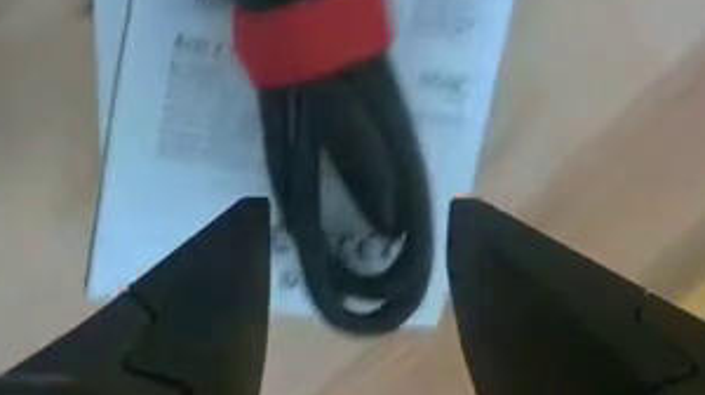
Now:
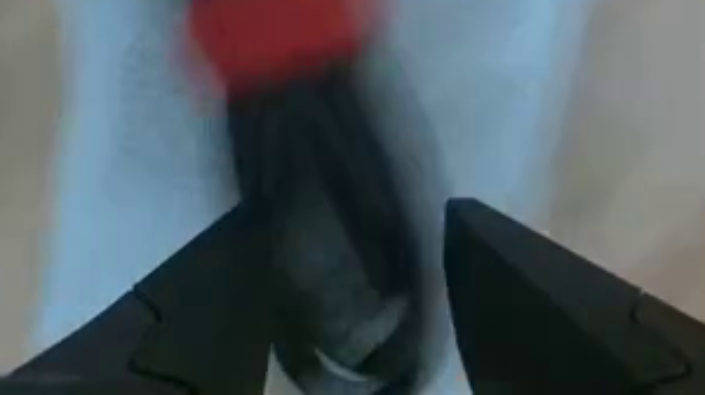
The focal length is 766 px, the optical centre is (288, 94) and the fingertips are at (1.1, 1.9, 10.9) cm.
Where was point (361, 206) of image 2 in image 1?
[380, 171]
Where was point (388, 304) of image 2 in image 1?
[390, 244]
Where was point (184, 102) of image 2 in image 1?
[221, 88]
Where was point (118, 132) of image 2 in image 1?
[161, 118]
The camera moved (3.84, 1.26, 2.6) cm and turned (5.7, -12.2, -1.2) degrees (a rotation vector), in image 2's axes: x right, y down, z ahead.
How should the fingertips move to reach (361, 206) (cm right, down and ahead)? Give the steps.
Same point in image 1: (380, 171)
Lens distortion: small
Corrected for the turn = (380, 171) rotated by (-5.7, 12.2, 1.2) degrees = (553, 259)
Shift in x = 553 − 361 = 192 px
Pixels from centre = 553 − 288 = 265 px
Depth = (focal length × move right − pixels from centre × move ahead) / shift = (766 × 3.84 − 265 × 2.6) / 192 = (2941.44 − 689) / 192 = 2252.44 / 192 = 11.7 cm
Right of the camera = (x − centre x) × depth / focal length = (361 − 288) × 11.7 / 766 = 1.1 cm
Down from the camera = (y − centre y) × depth / focal length = (206 − 94) × 11.7 / 766 = 1.7 cm
Offset = (right, down, depth) − fingertips = (1.1, 1.7, 11.7) − (1.1, 1.9, 10.9) = (0.0, -0.2, 0.8) cm
If I closed now, would that point be between the fingertips? maybe
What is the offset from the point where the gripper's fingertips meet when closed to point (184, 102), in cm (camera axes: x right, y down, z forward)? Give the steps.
Same point in image 1: (221, 88)
Lens distortion: small
Corrected for the turn = (221, 88) rotated by (-5.7, 12.2, 1.2) degrees = (384, 165)
Shift in x = 384 − 184 = 200 px
Pixels from centre = 384 − 288 = 96 px
Depth = (focal length × move right − pixels from centre × move ahead) / shift = (766 × 3.84 − 96 × 2.6) / 200 = (2941.44 − 249.6) / 200 = 2691.84 / 200 = 13.5 cm
Right of the camera = (x − centre x) × depth / focal length = (184 − 288) × 13.5 / 766 = -1.8 cm
Down from the camera = (y − centre y) × depth / focal length = (102 − 94) × 13.5 / 766 = 0.1 cm
Offset = (right, down, depth) − fingertips = (-1.8, 0.1, 13.5) − (1.1, 1.9, 10.9) = (-2.9, -1.8, 2.6) cm
If I closed now, would that point be between the fingertips? no
